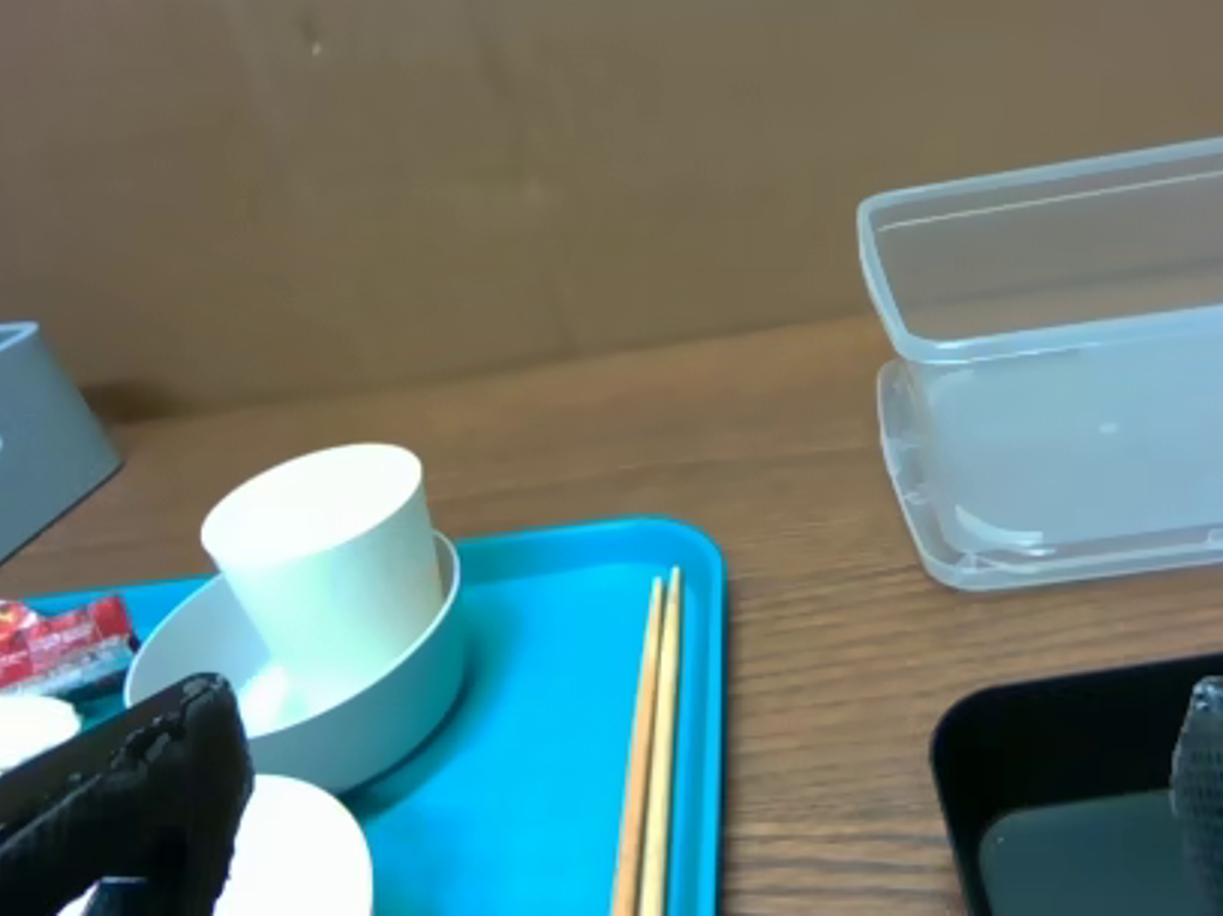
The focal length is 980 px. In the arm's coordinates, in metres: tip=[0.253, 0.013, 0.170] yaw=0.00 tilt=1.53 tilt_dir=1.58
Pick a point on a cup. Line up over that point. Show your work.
Cup: pixel (317, 536)
Where the gripper would land: below the image
Gap right in the image ≈ -0.160 m
Gap up in the image ≈ 0.209 m
Image right, in the arm's axes = (cos(yaw), sin(yaw)) = (cos(0.00), sin(0.00)) = (1.000, 0.000)
Image up, in the arm's axes = (-sin(yaw), cos(yaw)) = (0.000, 1.000)
Move = gap right × image right + gap up × image up = -0.160 × (1.000, 0.000) + 0.209 × (0.000, 1.000) = (-0.160, 0.209) m
Target = tip + move = (0.253, 0.013) + (-0.160, 0.209) = (0.093, 0.222) m
Length of the move = √((-0.160)² + 0.209²) = 0.263 m
Already lined up (within 0.02 m)? 0.263 ≥ 0.02, so no
